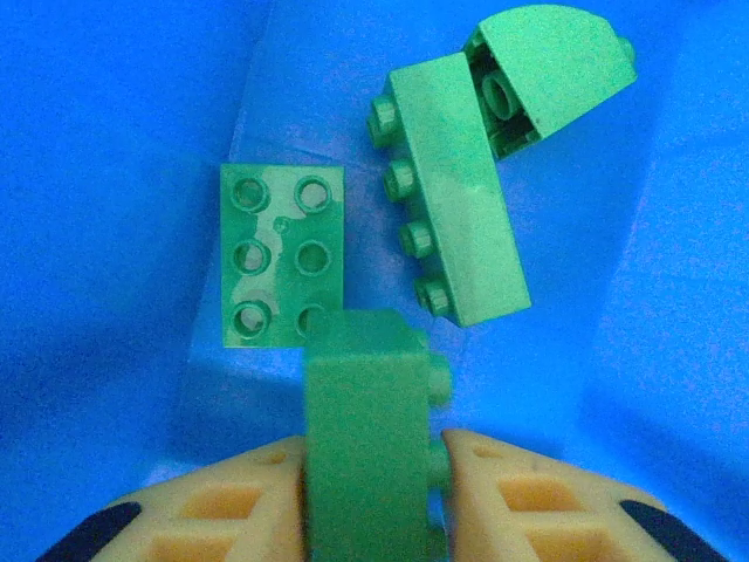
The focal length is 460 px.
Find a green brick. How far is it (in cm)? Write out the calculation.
Pixel: (282, 211)
Edges: (282, 166), (282, 345)
Span in the image = 345 - 166 = 179 px
Actual span ≈ 4.6 cm
Depth = focal length × actual span / span in the image = 460 × 4.6 / 179 = 11.8 cm
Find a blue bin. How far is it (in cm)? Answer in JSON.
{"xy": [617, 379], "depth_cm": 13.4}
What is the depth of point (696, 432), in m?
0.104
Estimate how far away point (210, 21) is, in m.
0.097
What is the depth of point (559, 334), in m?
0.146
